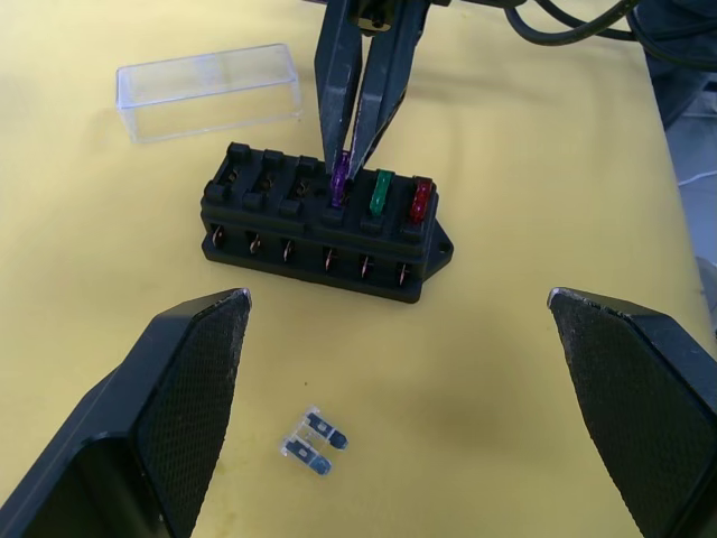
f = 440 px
1. Depth reading at the purple fuse at pixel x=338, y=181? In cm, please. Number only.
17.3
2. Range to the point at x=608, y=413? In cm, please. Number only.
7.9
3. Of the point at x=385, y=85 and the point at x=577, y=25, which one is farther from the camera?
point at x=577, y=25
